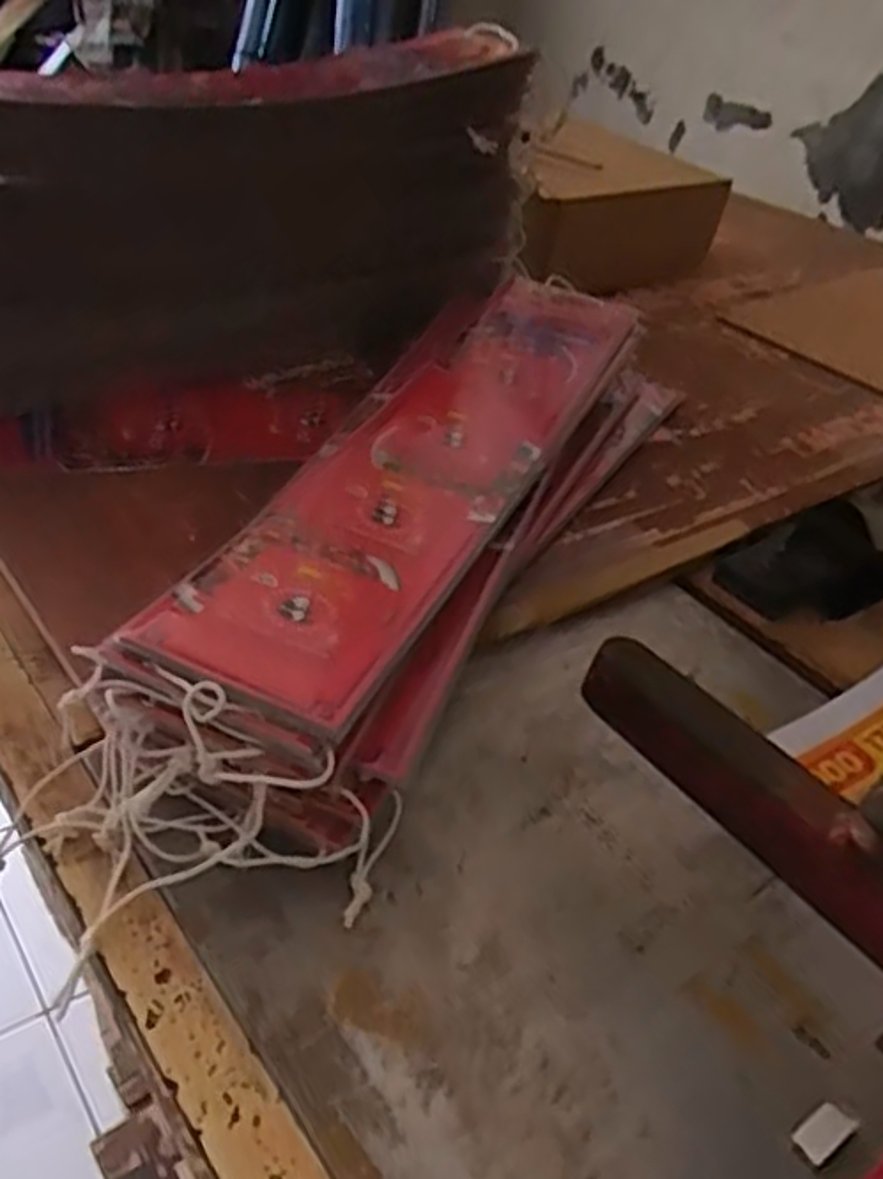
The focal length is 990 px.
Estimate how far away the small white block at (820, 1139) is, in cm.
37.9
